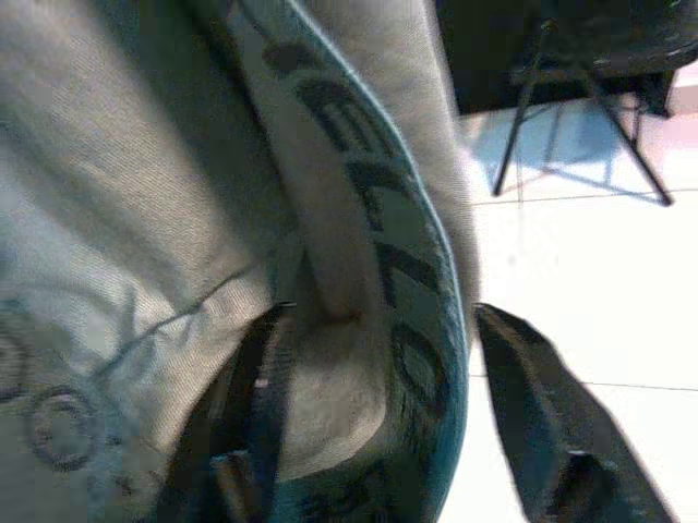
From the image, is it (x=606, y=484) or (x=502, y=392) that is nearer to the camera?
(x=606, y=484)

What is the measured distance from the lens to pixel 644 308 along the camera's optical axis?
2.826ft

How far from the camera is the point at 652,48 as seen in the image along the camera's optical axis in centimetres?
84.2

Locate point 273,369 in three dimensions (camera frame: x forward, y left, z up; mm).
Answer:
(87, 15, -23)

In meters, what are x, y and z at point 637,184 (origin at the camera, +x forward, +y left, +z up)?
(0.992, -0.655, 0.161)

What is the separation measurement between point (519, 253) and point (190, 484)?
101.3 centimetres

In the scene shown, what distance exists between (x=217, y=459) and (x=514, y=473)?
0.194ft

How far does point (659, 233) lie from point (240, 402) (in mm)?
1081

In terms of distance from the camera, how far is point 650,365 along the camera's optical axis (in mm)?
810

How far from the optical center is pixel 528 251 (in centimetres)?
98.8

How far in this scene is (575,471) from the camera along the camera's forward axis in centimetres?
7.3

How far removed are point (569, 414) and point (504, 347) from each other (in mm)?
22

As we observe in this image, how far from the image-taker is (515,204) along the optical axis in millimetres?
1060

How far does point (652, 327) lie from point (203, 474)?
988 millimetres

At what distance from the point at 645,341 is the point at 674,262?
188 mm

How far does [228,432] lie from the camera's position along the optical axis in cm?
7.5

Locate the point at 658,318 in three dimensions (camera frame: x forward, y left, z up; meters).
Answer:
(0.846, -0.599, -0.121)

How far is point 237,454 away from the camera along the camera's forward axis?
0.072 meters

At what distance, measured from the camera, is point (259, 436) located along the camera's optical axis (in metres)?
0.077
